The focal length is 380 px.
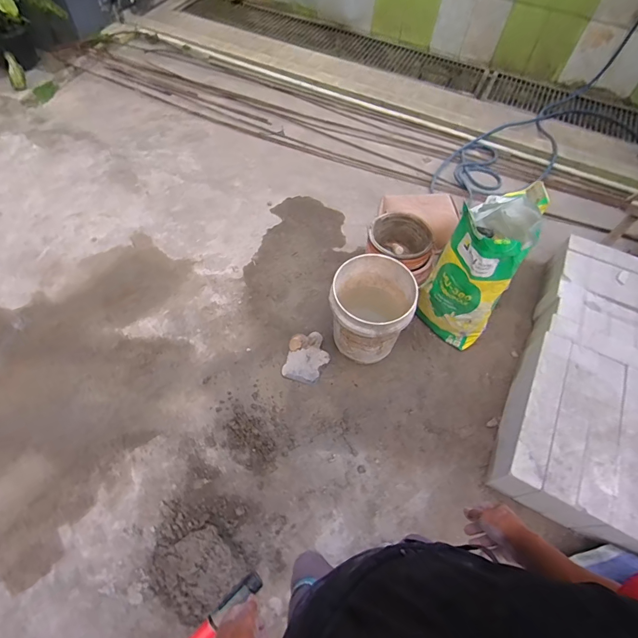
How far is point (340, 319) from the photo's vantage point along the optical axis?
135.5 centimetres

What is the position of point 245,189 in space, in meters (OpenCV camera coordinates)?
(-0.418, -0.737, 2.181)

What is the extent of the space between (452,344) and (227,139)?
1851mm

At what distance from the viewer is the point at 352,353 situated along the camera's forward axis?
1.548 m

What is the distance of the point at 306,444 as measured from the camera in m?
1.433

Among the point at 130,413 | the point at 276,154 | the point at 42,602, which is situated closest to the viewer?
the point at 42,602

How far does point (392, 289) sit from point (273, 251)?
683 millimetres

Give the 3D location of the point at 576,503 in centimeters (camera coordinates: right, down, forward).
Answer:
(80.6, 58.0, 118.9)

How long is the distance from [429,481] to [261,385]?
0.731m

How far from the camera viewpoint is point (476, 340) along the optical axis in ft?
5.519

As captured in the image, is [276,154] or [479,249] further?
[276,154]

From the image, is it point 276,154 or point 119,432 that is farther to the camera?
point 276,154

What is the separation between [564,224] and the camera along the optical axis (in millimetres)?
2245

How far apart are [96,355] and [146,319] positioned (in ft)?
0.784

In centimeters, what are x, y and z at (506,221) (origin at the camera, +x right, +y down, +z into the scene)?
(71.0, -37.0, 145.8)

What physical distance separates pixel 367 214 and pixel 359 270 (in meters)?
0.677

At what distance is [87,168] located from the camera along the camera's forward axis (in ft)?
7.139

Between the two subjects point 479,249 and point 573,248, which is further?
point 573,248

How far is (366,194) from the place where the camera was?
7.179 ft

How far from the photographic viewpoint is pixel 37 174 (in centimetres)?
214.0

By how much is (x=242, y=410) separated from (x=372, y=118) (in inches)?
84.64

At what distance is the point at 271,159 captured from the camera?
235.7 centimetres

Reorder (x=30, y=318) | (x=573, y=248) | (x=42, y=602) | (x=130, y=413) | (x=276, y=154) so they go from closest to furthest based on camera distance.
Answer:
1. (x=42, y=602)
2. (x=130, y=413)
3. (x=30, y=318)
4. (x=573, y=248)
5. (x=276, y=154)
